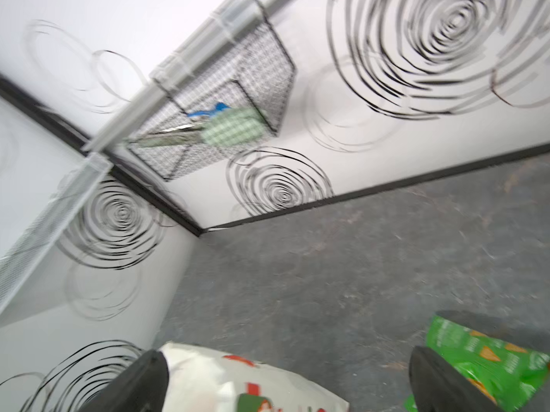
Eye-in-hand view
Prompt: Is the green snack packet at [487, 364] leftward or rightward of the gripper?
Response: Right.

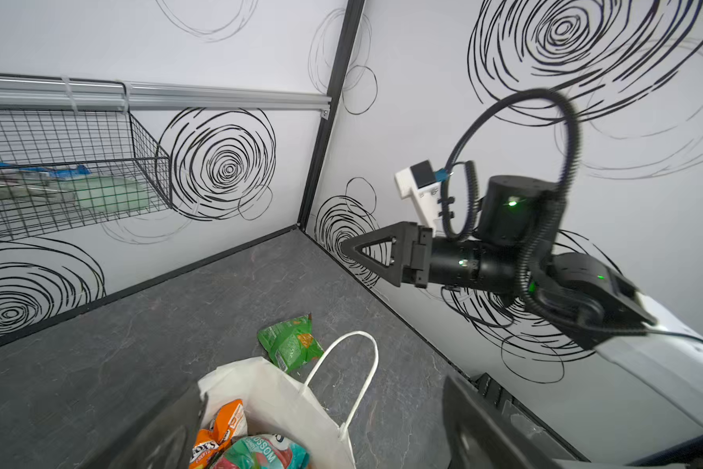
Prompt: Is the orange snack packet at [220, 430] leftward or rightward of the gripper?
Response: Left.

